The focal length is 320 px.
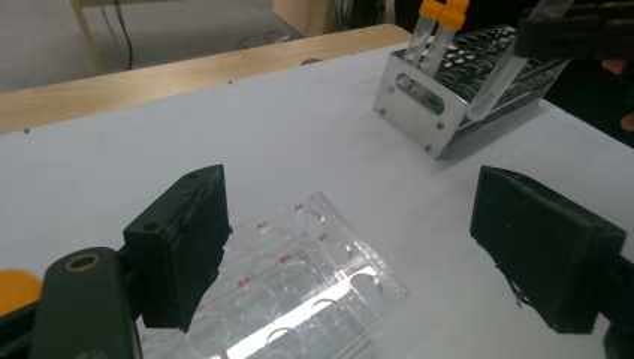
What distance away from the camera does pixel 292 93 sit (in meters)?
0.39

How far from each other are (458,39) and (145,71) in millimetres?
392

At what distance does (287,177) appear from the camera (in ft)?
0.98

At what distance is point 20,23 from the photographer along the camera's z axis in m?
1.69

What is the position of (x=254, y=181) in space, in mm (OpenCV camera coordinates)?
(-54, 3, 290)

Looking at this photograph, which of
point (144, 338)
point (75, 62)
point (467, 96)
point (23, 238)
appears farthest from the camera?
point (75, 62)

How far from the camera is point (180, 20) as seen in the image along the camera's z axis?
196.8 cm

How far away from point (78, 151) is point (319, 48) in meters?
0.38

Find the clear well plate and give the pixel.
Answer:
[299,275]

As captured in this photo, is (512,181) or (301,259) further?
(301,259)

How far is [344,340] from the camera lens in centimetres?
14.8

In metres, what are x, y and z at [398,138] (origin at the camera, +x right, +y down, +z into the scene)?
(0.093, -0.045, 0.363)

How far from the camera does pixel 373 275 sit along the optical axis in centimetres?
16.6

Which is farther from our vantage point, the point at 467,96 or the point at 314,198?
the point at 467,96

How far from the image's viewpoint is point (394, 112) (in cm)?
36.7

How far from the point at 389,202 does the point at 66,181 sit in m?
0.27

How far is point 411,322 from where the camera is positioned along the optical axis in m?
0.22

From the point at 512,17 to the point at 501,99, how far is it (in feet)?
2.87
